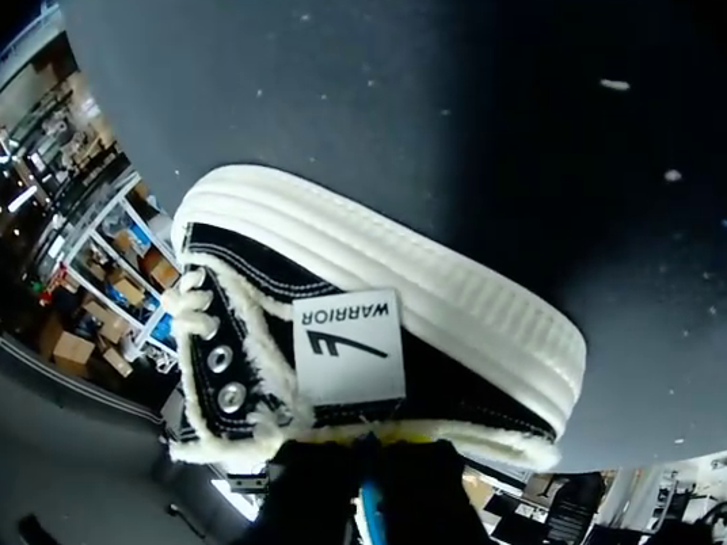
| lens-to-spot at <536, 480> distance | 65 inches |
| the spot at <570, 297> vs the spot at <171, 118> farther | the spot at <171, 118> |
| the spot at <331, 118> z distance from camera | 3 inches |
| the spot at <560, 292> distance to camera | 3 inches |
